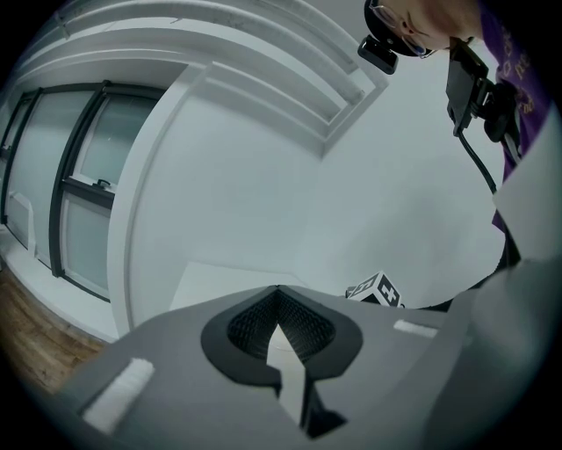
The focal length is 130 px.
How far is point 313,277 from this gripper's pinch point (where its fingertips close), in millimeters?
631

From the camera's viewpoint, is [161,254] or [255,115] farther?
[255,115]

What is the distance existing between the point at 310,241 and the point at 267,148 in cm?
58.8

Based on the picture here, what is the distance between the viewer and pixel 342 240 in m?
0.58

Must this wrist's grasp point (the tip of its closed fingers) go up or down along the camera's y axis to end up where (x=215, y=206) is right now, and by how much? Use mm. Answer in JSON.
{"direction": "up", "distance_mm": 131}

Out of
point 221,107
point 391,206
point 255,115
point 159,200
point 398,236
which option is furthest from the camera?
point 255,115

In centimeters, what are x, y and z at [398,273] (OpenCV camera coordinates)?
(39.5, 17.0, 34.3)

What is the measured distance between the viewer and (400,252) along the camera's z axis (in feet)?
1.17

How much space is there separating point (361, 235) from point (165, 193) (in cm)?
88.2

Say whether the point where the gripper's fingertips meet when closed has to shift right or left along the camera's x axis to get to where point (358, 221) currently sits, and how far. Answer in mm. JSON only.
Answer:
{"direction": "right", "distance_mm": 336}

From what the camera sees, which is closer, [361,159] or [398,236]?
[398,236]

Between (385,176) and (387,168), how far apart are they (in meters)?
0.04

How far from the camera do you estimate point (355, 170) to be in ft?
2.00

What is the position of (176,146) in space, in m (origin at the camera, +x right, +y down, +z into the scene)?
(-0.488, -0.363, 0.478)

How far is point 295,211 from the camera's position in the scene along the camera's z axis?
31.54 inches

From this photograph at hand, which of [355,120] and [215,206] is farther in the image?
[355,120]

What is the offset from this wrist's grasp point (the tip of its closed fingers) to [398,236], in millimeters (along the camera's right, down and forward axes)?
(407, -5, 266)

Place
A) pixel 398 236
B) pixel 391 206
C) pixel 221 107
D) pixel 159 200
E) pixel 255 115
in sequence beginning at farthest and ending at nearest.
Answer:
pixel 255 115, pixel 221 107, pixel 159 200, pixel 391 206, pixel 398 236

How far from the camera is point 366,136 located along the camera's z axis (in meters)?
0.57

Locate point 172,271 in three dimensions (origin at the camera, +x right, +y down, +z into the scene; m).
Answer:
(-0.519, 0.231, 0.514)

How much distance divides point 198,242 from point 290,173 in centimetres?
62.2

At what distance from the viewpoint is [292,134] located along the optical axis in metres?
0.75

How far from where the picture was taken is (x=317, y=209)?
0.79 metres

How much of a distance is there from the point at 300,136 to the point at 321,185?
360 mm

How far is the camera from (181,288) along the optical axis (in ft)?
1.09

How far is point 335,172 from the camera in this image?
726 millimetres

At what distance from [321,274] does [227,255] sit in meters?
0.48
